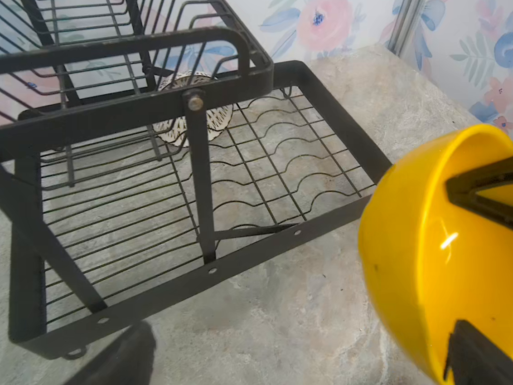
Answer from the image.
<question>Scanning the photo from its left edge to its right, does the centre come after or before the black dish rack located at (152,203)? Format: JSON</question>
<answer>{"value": "after"}</answer>
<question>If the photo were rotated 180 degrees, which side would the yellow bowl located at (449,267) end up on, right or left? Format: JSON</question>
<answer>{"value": "left"}</answer>
